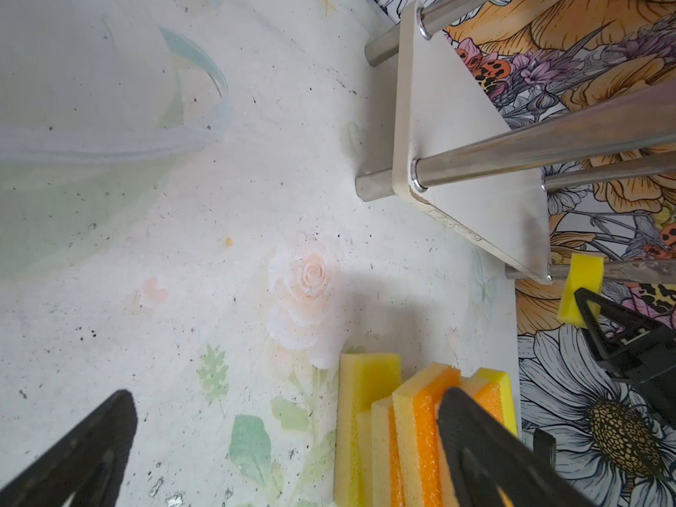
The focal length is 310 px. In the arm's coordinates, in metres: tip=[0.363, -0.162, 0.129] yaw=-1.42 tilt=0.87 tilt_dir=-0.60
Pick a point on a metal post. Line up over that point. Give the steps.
Metal post: at (453, 6)
Going straight down, the gripper lands at: (164, 342)
Offset right in the image ≈ 0.225 m
Offset up in the image ≈ 0.273 m
Image right, in the arm's axes = (cos(yaw), sin(yaw)) = (cos(-1.42), sin(-1.42)) = (0.150, -0.989)
Image up, in the arm's axes = (-sin(yaw), cos(yaw)) = (0.989, 0.150)
Move = offset right × image right + offset up × image up = 0.225 × (0.150, -0.989) + 0.273 × (0.989, 0.150) = (0.304, -0.182) m
Goal = tip + move = (0.363, -0.162) + (0.304, -0.182) = (0.667, -0.344) m
Distance to move = √(0.304² + (-0.182)²) = 0.354 m
Lined up to begin with (within 0.02 m)? 0.354 ≥ 0.02, so no
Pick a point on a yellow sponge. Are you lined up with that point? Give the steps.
Yellow sponge: at (370, 377)
Going straight down, the gripper lands at: (164, 342)
Offset right in the image ≈ 0.173 m
Offset up in the image ≈ -0.047 m
Image right, in the arm's axes = (cos(yaw), sin(yaw)) = (cos(-1.42), sin(-1.42)) = (0.150, -0.989)
Image up, in the arm's axes = (-sin(yaw), cos(yaw)) = (0.989, 0.150)
Move = offset right × image right + offset up × image up = 0.173 × (0.150, -0.989) + (-0.047) × (0.989, 0.150) = (-0.021, -0.178) m
Goal = tip + move = (0.363, -0.162) + (-0.021, -0.178) = (0.342, -0.340) m
Distance to move = √((-0.021)² + (-0.178)²) = 0.179 m
Lined up (within 0.02 m)? 0.179 ≥ 0.02, so no
